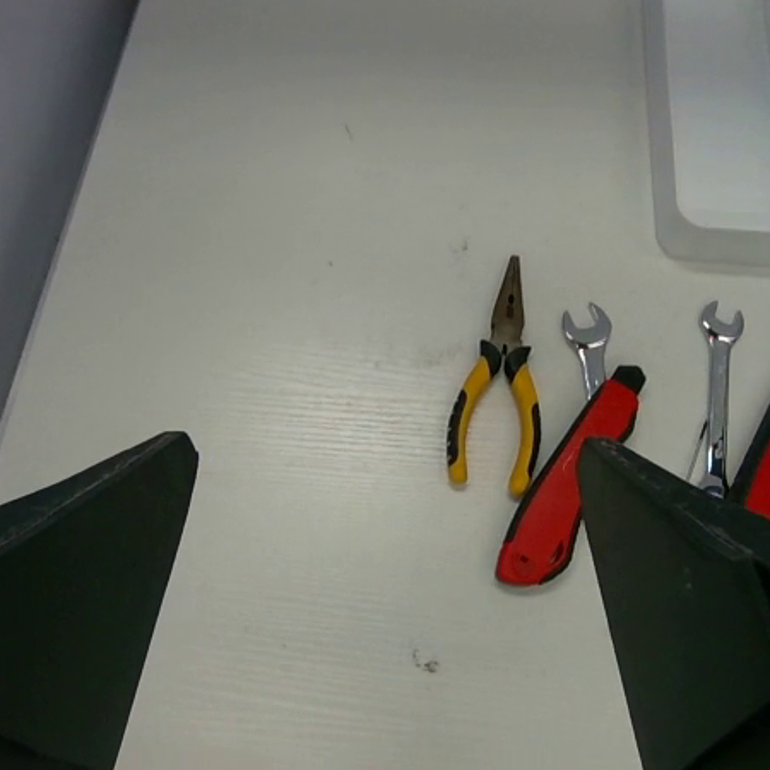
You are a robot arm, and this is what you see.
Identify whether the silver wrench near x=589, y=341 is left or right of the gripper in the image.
right
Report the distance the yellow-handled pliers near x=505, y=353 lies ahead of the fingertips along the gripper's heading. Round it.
20cm
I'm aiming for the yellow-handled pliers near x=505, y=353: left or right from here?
right
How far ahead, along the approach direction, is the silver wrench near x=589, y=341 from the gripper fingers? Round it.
22cm
